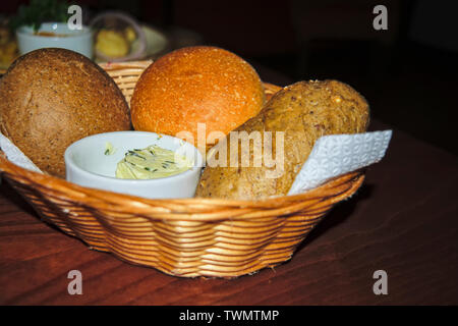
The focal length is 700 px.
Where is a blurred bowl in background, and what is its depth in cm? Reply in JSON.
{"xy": [55, 39], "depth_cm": 55.0}
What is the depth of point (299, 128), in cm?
37.0
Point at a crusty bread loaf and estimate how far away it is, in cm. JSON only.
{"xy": [297, 144], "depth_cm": 36.7}
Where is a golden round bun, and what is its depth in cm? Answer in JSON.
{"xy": [196, 93], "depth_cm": 42.0}
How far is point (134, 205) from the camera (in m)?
0.314
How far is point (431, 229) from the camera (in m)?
0.405
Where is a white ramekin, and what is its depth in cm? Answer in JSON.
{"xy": [105, 165], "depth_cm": 40.1}
